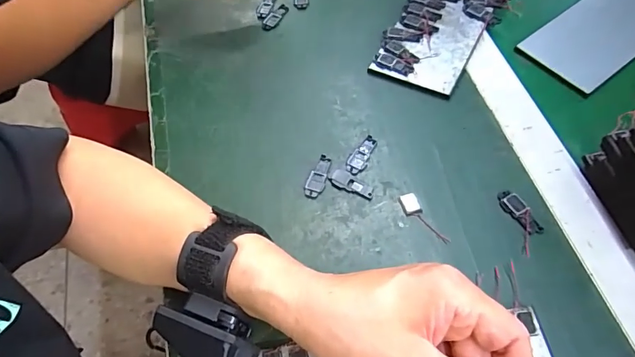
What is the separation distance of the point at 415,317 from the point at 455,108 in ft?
0.763

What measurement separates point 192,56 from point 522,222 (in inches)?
13.56

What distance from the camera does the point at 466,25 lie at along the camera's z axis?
42.1 cm

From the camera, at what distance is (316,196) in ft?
1.138

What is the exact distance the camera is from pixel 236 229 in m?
0.256

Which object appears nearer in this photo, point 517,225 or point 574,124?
point 517,225

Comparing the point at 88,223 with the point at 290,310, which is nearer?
the point at 290,310

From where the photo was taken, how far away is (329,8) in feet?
1.514

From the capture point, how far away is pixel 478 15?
426mm

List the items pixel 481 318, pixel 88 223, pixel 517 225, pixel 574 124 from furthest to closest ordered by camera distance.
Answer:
pixel 574 124 > pixel 517 225 > pixel 88 223 > pixel 481 318

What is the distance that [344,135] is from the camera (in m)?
0.375

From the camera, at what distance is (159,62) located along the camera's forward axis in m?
0.435

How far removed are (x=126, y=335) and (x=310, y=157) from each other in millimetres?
862

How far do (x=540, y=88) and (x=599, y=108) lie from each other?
53 millimetres

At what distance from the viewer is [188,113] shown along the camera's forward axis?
1.299ft

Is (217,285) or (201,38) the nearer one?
(217,285)

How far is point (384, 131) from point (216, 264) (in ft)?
0.652

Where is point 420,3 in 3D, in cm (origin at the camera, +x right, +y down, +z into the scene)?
(10.6, -18.0, 43.7)

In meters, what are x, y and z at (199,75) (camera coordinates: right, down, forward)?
(-0.117, -0.102, 0.419)

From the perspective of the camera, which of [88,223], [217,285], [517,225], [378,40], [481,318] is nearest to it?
[481,318]

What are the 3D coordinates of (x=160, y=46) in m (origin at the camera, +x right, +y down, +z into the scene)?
(-0.164, -0.138, 0.442)

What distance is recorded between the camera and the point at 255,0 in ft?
1.528

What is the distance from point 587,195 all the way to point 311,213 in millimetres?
217
